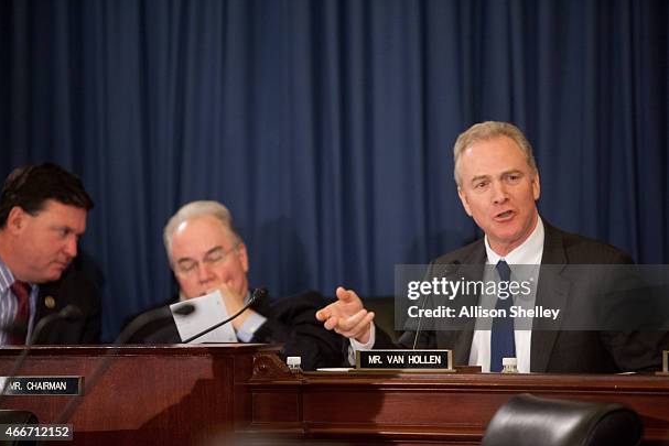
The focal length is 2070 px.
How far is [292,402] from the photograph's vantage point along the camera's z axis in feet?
16.5

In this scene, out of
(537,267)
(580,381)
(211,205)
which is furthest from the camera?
(211,205)

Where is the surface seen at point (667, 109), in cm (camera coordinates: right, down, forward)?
(132, -45, 825)

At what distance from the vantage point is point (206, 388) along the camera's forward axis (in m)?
4.99

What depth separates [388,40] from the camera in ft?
28.8

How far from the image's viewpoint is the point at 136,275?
9.22 meters

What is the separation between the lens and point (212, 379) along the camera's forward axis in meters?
4.99

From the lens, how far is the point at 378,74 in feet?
28.8

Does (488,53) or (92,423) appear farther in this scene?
(488,53)

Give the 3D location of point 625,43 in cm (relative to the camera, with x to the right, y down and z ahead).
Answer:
(117, -72, 833)

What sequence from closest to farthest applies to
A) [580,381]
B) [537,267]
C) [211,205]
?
[580,381]
[537,267]
[211,205]

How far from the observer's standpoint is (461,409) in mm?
4905

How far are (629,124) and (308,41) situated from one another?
1475 mm

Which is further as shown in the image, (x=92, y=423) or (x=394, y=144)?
(x=394, y=144)

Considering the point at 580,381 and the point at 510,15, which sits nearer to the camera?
the point at 580,381

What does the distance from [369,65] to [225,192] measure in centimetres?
86

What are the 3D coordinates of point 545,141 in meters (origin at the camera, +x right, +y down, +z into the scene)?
(0.85, -0.33, 8.37)

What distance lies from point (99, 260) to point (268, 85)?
110 cm

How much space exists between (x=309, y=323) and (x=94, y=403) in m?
2.80

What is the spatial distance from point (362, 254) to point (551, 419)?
5.15 meters

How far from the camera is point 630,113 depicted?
8.27 m

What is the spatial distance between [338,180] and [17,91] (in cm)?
159

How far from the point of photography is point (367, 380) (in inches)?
198
